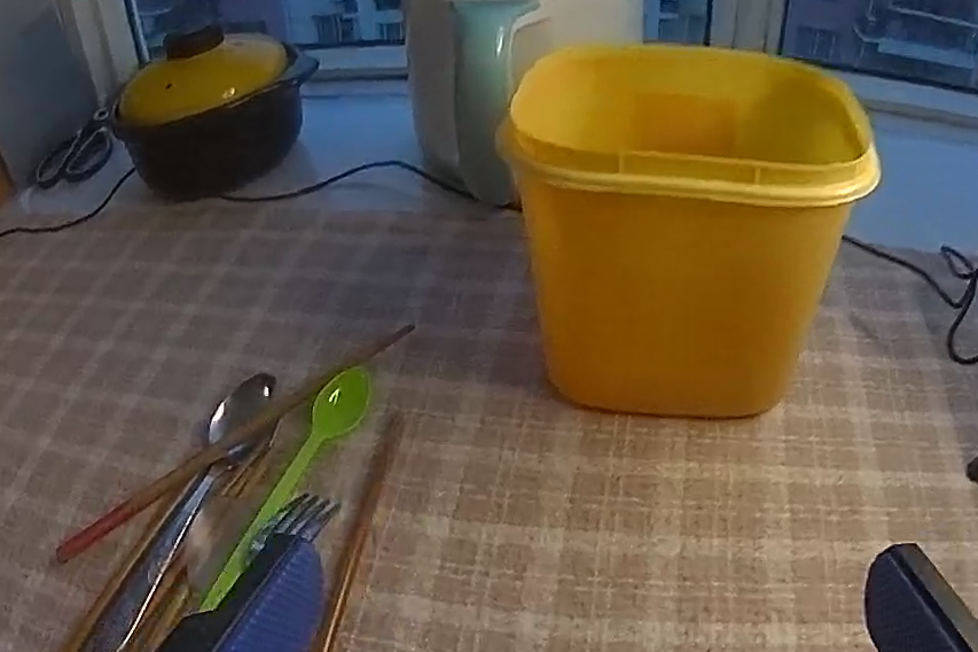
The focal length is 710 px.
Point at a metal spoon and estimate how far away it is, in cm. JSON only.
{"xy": [243, 405], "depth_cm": 31.8}
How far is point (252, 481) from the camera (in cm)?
29.7
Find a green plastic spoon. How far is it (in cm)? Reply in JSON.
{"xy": [339, 405], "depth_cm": 32.6}
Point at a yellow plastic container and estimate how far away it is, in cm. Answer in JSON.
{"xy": [689, 183], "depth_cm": 22.8}
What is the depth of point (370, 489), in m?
0.300
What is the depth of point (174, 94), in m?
0.426
